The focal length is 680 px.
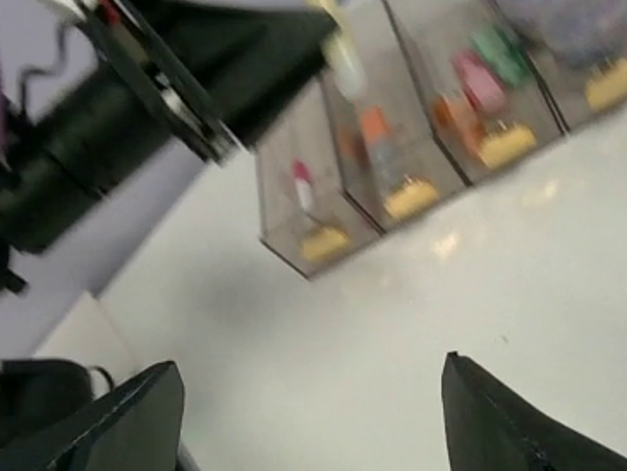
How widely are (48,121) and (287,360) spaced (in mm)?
267

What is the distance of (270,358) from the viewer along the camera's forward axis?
55.2 cm

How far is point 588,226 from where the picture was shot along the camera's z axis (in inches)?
17.30

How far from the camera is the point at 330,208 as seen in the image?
0.518m

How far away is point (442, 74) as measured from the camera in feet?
1.998

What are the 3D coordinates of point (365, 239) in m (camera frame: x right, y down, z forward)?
(0.041, 0.004, 0.543)

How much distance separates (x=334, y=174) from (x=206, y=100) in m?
0.295

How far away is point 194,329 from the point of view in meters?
0.634

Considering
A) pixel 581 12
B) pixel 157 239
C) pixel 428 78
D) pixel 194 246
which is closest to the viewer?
pixel 581 12

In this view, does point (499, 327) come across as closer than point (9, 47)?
Yes

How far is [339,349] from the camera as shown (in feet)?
1.677

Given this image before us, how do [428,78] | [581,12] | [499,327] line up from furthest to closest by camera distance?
[428,78]
[581,12]
[499,327]

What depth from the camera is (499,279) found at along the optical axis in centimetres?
45.8

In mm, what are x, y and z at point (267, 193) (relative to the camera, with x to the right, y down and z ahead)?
(-39, -35, 587)

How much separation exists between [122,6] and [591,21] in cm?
30.7

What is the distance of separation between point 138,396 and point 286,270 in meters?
0.482

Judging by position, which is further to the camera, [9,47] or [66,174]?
[9,47]

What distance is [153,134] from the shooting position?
1.195 feet

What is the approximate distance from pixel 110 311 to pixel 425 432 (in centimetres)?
43.0

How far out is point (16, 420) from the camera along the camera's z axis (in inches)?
17.94

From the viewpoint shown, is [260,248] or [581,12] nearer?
[581,12]

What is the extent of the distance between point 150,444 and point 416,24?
0.596 m

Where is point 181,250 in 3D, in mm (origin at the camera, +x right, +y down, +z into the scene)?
(-139, 16, 720)
